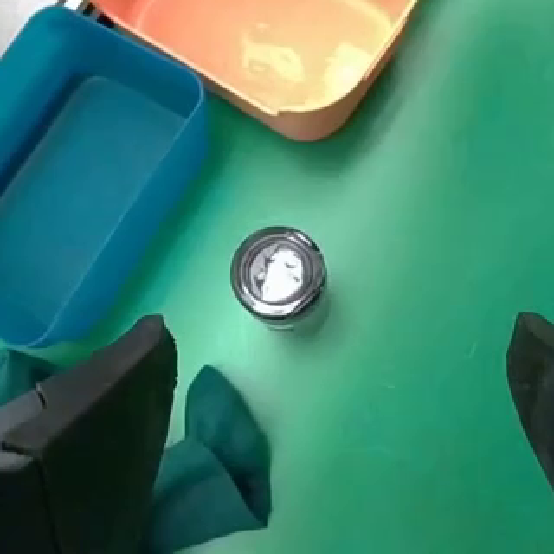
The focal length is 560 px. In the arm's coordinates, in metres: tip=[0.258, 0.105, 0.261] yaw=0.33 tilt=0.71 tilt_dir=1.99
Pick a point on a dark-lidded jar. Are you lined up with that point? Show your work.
Dark-lidded jar: pixel (279, 274)
Where the gripper would land, going straight down: (337, 420)
Offset right in the image ≈ -0.025 m
Offset up in the image ≈ 0.058 m
Image right, in the arm's axes = (cos(yaw), sin(yaw)) = (cos(0.33), sin(0.33)) = (0.946, 0.324)
Image up, in the arm's axes = (-sin(yaw), cos(yaw)) = (-0.324, 0.946)
Move = offset right × image right + offset up × image up = -0.025 × (0.946, 0.324) + 0.058 × (-0.324, 0.946) = (-0.042, 0.047) m
Target = tip + move = (0.258, 0.105) + (-0.042, 0.047) = (0.216, 0.152) m
Distance to move = √((-0.042)² + 0.047²) = 0.063 m
Lined up (within 0.02 m)? 0.063 ≥ 0.02, so no
